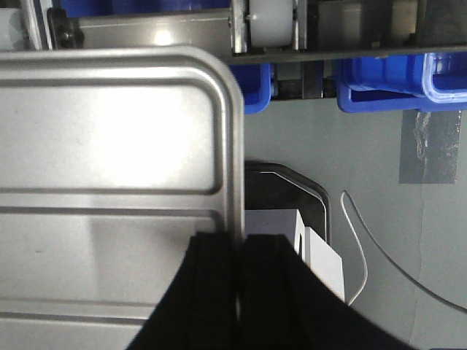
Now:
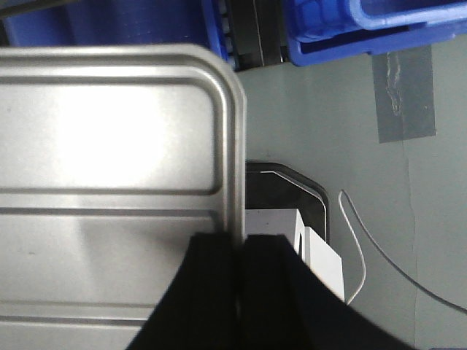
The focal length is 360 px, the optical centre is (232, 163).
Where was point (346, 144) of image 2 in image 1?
[348, 143]
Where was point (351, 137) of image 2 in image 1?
[352, 136]
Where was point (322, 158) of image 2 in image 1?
[323, 157]
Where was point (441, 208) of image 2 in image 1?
[444, 207]
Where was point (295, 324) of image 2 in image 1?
on the gripper
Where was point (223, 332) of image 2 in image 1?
on the gripper
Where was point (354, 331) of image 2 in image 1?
on the gripper
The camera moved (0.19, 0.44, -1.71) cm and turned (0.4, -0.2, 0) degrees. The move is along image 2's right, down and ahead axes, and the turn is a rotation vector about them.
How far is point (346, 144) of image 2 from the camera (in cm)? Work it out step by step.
Match in image 1: (348, 143)
Lens distortion: small
Corrected for the turn = (348, 143) rotated by (-0.4, 0.2, 0) degrees = (349, 145)
Disparity in x = 349 - 346 = 3 px, too small to triangulate
Depth by eye ~ 93.0 cm
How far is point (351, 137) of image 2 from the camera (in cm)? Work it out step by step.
Match in image 1: (352, 136)
Lens distortion: small
Corrected for the turn = (352, 136) rotated by (-0.4, 0.2, 0) degrees = (353, 138)
Disparity in x = 353 - 351 = 2 px, too small to triangulate
Depth by eye ~ 92.7 cm
